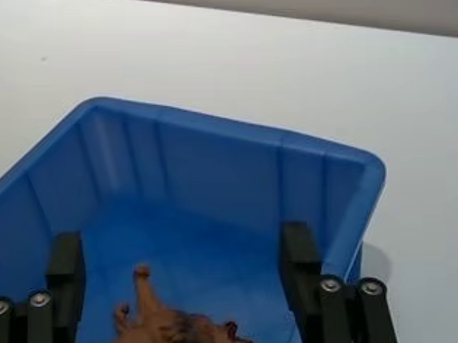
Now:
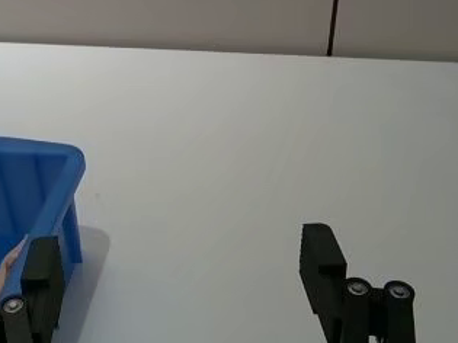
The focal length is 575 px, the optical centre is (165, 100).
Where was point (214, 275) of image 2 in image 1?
out of view
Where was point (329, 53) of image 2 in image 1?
out of view
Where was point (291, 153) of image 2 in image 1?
out of view
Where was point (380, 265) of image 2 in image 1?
out of view
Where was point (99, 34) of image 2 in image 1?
[373, 13]
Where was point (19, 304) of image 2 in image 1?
on the gripper
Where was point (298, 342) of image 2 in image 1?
out of view
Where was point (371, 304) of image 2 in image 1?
on the gripper
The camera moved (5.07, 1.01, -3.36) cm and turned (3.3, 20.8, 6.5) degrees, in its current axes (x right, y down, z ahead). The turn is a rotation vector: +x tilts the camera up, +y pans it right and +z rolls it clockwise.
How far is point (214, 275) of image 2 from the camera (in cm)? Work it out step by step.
In image 1: out of view, so can't triangulate
Depth by eye: about 33.7 cm
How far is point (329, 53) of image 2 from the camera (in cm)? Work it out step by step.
In image 1: out of view, so can't triangulate
Depth by eye: about 55.3 cm
